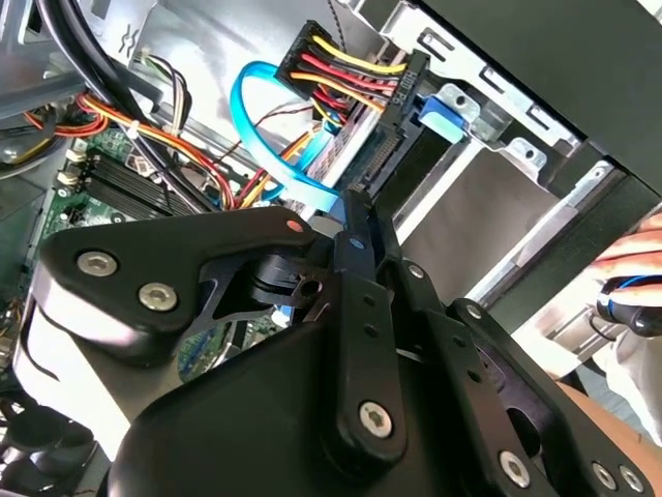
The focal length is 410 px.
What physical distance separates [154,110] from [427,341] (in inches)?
10.93

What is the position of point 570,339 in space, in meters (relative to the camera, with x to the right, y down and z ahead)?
(0.245, 0.094, 0.413)

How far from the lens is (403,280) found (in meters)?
0.12

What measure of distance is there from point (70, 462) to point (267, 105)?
308mm

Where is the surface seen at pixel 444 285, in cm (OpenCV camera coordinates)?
(6.4, 2.2, 23.1)

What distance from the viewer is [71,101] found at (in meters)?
0.27

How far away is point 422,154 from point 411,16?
0.173ft

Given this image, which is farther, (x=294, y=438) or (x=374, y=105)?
(x=374, y=105)

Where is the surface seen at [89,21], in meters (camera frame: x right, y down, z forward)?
(-0.130, -0.122, 0.219)

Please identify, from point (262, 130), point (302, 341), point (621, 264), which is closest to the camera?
point (302, 341)

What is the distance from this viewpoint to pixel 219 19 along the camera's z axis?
0.27m

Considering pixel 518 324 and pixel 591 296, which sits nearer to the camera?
pixel 518 324

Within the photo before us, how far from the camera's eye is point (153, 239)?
84mm

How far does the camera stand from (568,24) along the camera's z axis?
12.2 centimetres

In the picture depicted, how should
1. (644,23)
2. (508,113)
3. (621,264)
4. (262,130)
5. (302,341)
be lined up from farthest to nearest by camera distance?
1. (621,264)
2. (262,130)
3. (508,113)
4. (644,23)
5. (302,341)

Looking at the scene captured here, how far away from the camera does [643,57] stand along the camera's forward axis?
0.416 feet

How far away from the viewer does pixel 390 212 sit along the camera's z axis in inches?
6.94

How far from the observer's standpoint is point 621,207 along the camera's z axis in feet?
0.50

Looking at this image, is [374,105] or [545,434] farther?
[374,105]

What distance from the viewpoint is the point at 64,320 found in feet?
0.23

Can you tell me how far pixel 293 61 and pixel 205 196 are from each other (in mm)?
130

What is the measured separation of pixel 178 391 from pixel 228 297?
4.9 cm
